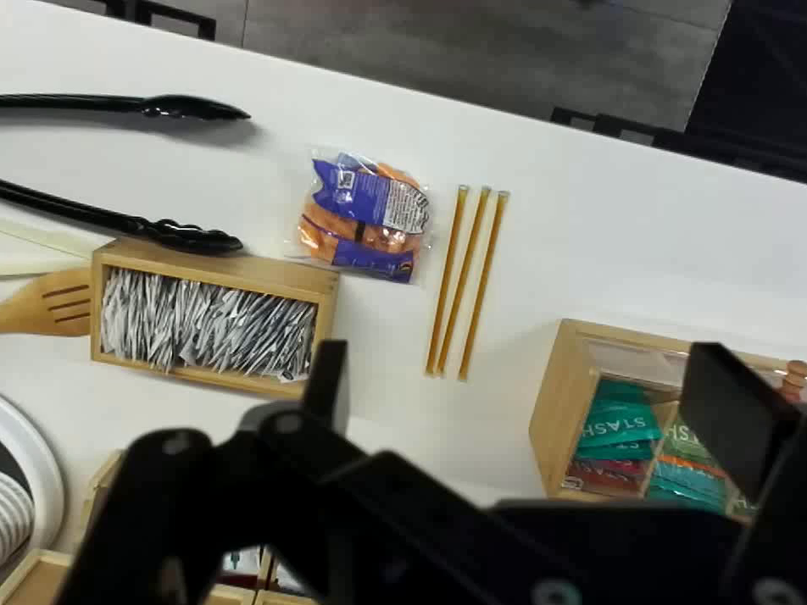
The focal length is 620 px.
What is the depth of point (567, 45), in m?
1.189
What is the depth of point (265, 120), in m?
0.468
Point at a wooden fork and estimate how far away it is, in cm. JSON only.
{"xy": [47, 308], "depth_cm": 52.2}
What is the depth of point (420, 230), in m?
0.468
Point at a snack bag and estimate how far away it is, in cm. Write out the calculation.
Position in the image: (364, 219)
Endpoints: (303, 201), (427, 230)
Span in the image = √((427 − 303)² + (230 − 201)²) = 127 px
Real span ≈ 9.6 cm
Depth = focal length × real span ÷ span in the image = 620 × 9.6 ÷ 127 = 46.9 cm
